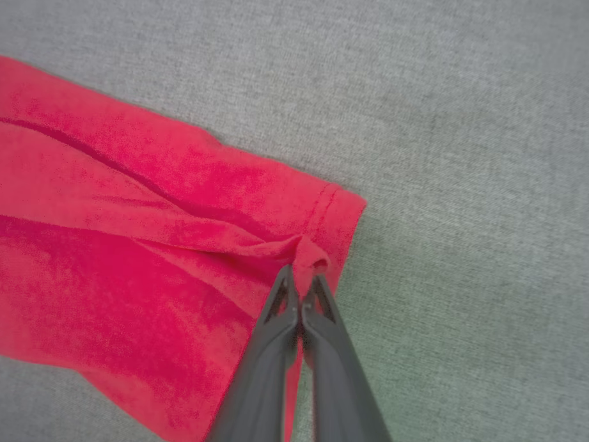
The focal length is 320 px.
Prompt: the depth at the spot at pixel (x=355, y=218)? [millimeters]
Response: ~135 mm

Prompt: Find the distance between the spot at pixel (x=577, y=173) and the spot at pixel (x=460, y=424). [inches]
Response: ~5 in

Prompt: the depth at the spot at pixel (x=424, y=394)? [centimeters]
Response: ~13 cm

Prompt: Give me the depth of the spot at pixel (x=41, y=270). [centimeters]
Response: ~15 cm

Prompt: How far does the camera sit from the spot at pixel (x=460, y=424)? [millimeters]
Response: ~126 mm

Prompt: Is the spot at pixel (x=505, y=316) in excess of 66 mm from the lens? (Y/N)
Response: Y

